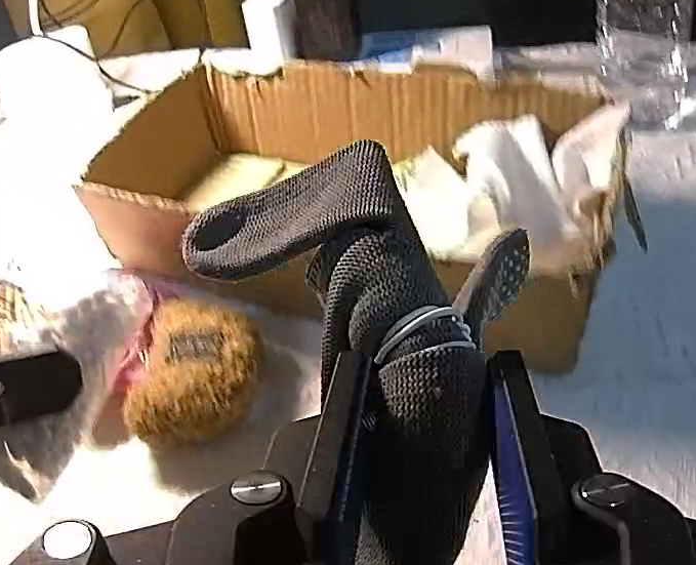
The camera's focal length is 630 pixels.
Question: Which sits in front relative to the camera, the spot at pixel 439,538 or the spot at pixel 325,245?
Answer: The spot at pixel 439,538.

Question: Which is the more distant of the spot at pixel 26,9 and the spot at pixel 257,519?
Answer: The spot at pixel 26,9.

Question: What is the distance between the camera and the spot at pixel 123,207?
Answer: 29.4 centimeters.

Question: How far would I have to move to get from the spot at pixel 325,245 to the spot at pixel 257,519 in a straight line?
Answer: 7.0 centimeters.

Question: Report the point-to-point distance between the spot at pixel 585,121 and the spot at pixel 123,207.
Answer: 22.9 centimeters.

